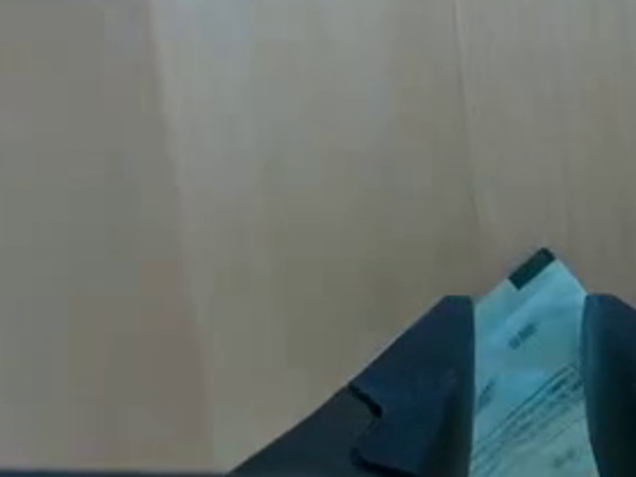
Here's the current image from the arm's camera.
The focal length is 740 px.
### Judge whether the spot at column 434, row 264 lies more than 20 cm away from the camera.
no

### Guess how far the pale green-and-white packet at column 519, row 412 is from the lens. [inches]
4.8 in

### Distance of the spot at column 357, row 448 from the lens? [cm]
6.3 cm

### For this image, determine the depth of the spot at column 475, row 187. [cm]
12.2 cm

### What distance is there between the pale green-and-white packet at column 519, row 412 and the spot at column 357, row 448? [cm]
6.8 cm

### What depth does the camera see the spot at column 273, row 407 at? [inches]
5.3 in

